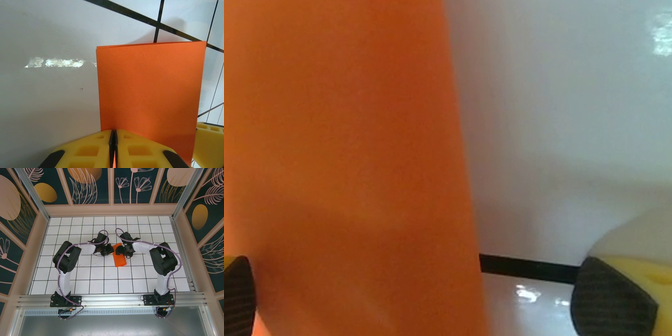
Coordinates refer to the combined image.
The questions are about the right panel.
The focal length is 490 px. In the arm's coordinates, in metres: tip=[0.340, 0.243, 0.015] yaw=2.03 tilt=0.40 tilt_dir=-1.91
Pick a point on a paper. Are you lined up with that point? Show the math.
Paper: at (286, 44)
Where the gripper would land: (420, 278)
Gap right in the picture ≈ -0.022 m
Gap up in the picture ≈ 0.046 m
Picture right, in the arm's axes = (cos(yaw), sin(yaw)) = (cos(2.03), sin(2.03)) = (-0.443, 0.896)
Picture up, in the arm's axes = (-sin(yaw), cos(yaw)) = (-0.896, -0.443)
Move = gap right × picture right + gap up × picture up = -0.022 × (-0.443, 0.896) + 0.046 × (-0.896, -0.443) = (-0.031, -0.040) m
Goal = tip + move = (0.340, 0.243) + (-0.031, -0.040) = (0.309, 0.203) m
Length of the move = √((-0.031)² + (-0.040)²) = 0.051 m
Lined up (within 0.02 m)? 0.051 ≥ 0.02, so no
